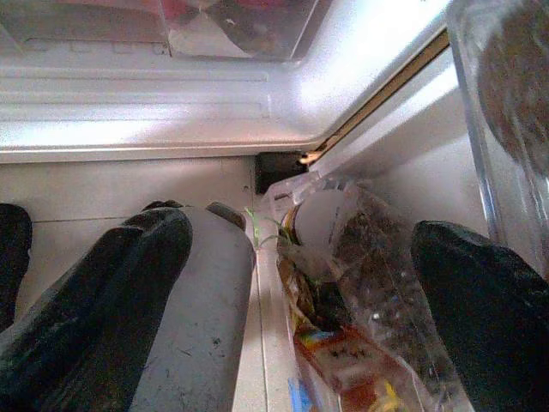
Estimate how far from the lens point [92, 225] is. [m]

approx. 0.534 meters

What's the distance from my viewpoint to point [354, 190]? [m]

approx. 0.372 meters

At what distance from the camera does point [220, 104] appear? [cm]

approx. 48.3 centimeters

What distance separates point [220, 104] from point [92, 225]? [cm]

approx. 27.3 centimeters

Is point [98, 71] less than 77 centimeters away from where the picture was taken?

yes

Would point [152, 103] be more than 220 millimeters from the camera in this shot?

yes

